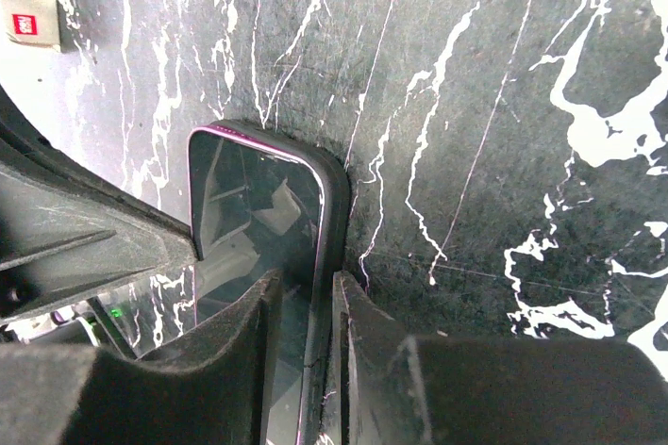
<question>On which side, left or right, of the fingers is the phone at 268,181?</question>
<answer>Easy: left.</answer>
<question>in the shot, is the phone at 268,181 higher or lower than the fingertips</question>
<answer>The phone at 268,181 is higher in the shot.</answer>
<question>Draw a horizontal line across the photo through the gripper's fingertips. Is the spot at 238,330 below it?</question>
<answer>Yes.</answer>
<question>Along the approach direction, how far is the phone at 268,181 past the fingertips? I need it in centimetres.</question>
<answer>2.8 cm more.</answer>
